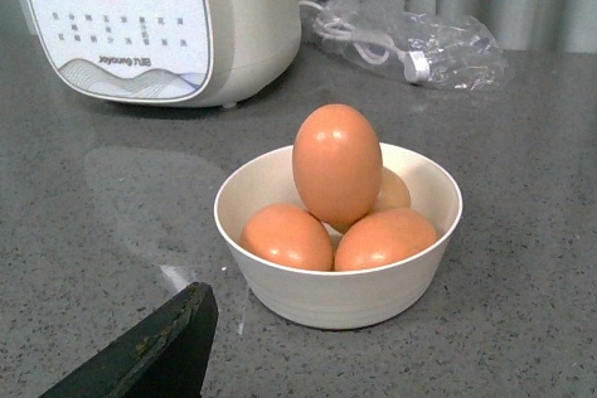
**Question:** Judging from the image, how far is the egg at (336,165) from the white bowl at (333,300)? [centimetres] Tell me briefly.
**Answer:** Roughly 5.9 centimeters in a straight line.

**Question:** Guess the length of the egg. [centimetres] Tell me briefly.
**Answer:** I'd guess 6.0 centimeters.

**Question:** How far does the egg lie from the point of view of this shot? [centimetres] Tell me briefly.
**Answer:** The depth is 22.4 centimeters.

**Question:** Depth reading at the white bowl? [centimetres] Tell me briefly.
**Answer:** About 20.8 centimeters.

